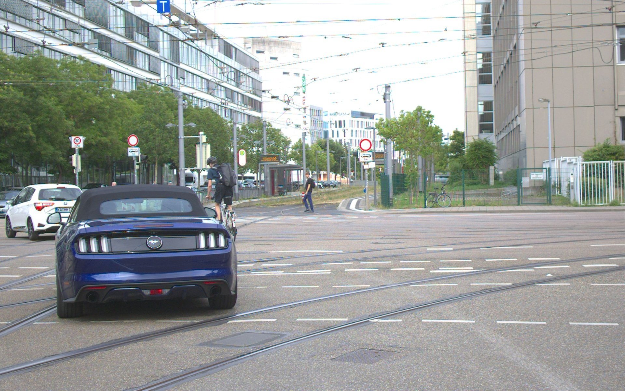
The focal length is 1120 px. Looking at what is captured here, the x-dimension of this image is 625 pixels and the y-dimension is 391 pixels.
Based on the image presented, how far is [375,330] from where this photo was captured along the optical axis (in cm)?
1036

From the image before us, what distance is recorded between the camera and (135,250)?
10.7 m

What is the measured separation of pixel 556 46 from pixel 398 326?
57.2 meters

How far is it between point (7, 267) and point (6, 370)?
9.98 metres

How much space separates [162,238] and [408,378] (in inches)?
141

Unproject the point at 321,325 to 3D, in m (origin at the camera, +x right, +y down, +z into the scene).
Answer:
(0.11, 1.28, 10.77)

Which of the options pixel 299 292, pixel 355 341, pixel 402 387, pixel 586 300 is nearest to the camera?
pixel 402 387

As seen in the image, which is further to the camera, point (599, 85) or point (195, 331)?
point (599, 85)

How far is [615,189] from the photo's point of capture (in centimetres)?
5007

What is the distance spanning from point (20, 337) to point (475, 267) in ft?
26.4

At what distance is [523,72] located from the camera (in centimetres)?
7452

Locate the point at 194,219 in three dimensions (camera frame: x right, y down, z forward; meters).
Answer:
(-1.19, 0.28, 11.40)

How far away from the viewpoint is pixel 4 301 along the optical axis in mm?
13230

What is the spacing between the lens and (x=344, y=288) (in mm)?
13913

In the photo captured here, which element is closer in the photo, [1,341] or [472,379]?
[472,379]

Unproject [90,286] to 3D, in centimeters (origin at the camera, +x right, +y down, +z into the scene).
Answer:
(-210, 91, 1069)

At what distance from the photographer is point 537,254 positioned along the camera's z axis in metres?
18.8

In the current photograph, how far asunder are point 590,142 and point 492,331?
56888mm

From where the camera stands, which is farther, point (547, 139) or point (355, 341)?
point (547, 139)

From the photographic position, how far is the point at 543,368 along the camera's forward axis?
8438 millimetres

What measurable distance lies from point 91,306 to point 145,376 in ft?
11.1

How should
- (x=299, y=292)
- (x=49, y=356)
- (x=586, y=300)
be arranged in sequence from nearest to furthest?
(x=49, y=356), (x=586, y=300), (x=299, y=292)

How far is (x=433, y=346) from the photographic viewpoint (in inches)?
370
